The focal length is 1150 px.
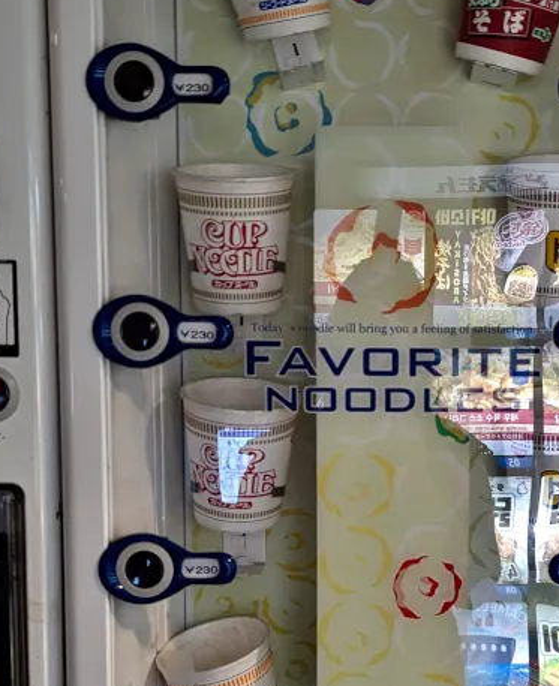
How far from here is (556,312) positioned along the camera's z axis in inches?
42.0

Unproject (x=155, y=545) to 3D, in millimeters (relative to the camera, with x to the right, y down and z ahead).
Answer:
(-112, 184, 1041)

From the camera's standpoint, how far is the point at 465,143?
42.9 inches

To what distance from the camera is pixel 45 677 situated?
40.3 inches

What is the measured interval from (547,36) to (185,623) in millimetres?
658

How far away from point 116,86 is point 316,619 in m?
0.52

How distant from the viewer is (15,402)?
1026 millimetres

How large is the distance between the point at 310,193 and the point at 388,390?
0.21 meters

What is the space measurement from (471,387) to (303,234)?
22 centimetres

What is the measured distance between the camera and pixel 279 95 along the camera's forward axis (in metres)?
1.14

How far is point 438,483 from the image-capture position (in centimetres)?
105

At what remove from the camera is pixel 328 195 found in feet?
3.53

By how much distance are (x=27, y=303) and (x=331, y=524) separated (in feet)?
1.10

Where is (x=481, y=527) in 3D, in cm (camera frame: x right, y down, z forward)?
(20, 18, 109)

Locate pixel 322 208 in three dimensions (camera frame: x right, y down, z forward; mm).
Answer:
(41, -120, 1073)

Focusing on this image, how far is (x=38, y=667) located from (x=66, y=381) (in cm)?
26

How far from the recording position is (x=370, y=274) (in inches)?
42.0

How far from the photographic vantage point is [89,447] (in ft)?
3.41
